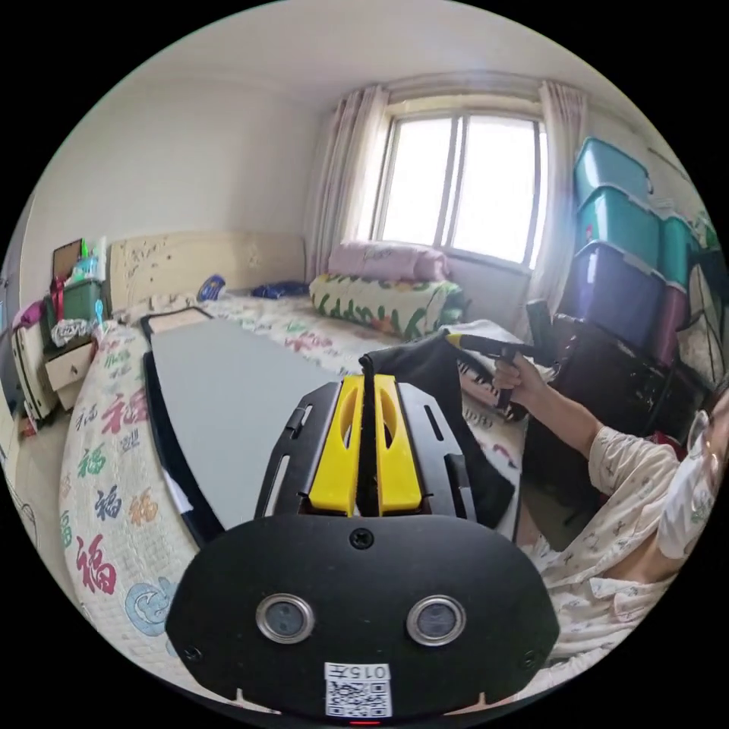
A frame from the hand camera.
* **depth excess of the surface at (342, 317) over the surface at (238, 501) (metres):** 1.8
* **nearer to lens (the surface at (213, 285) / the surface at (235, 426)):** surface at (235, 426)
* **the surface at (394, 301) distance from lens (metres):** 1.9
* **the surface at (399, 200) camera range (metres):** 2.8
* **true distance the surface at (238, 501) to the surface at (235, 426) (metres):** 0.3
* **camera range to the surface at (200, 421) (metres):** 0.7
